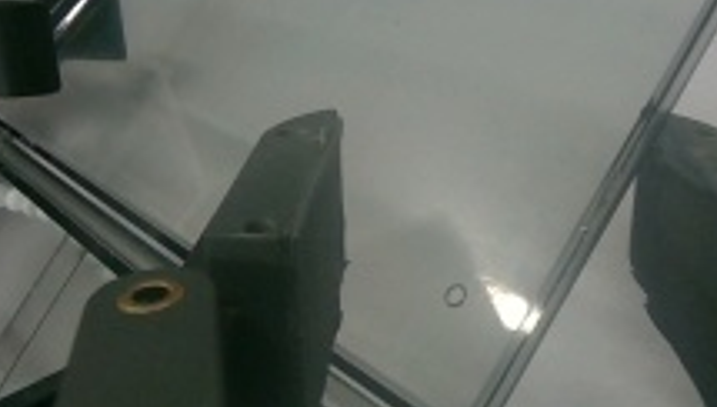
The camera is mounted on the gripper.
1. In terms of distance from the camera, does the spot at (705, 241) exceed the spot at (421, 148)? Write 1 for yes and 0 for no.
0
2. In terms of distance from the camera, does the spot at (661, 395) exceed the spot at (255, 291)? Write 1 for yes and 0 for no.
1
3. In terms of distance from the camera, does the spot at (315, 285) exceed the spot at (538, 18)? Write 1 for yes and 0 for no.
0
